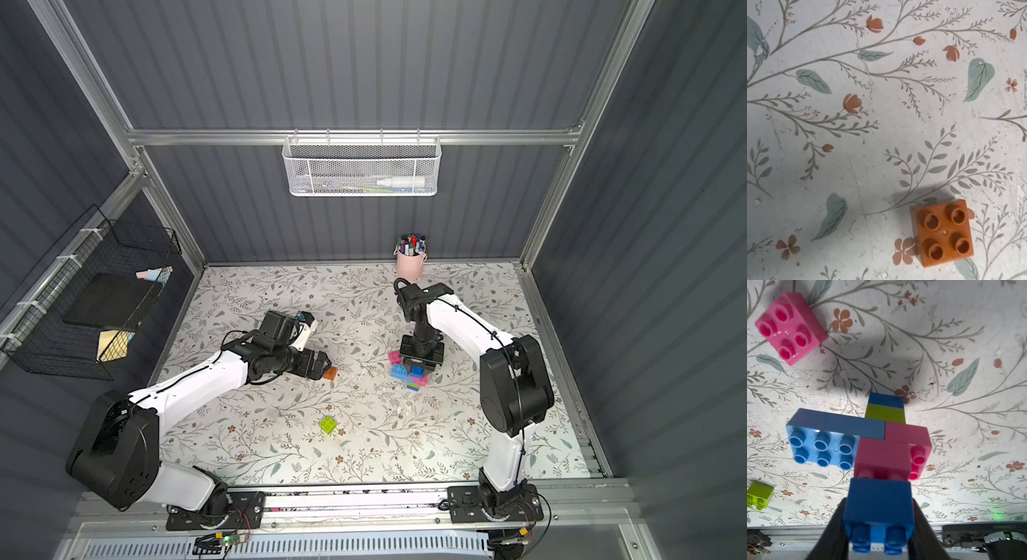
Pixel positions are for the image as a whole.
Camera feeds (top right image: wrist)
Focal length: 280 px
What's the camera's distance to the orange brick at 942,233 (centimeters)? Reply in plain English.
The orange brick at 942,233 lies at roughly 16.0 cm from the camera.
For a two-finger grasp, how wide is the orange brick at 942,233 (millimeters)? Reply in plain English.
The orange brick at 942,233 is roughly 33 mm across.
